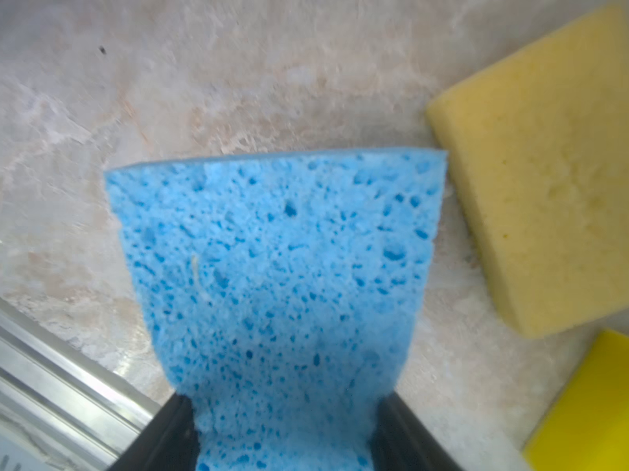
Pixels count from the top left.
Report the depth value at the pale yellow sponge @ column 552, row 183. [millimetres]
about 124mm
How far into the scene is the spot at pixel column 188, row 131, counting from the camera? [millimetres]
about 139mm
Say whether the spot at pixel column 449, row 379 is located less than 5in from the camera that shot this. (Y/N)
N
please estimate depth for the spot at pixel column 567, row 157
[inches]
about 4.8in
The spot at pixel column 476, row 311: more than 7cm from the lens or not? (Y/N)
Y
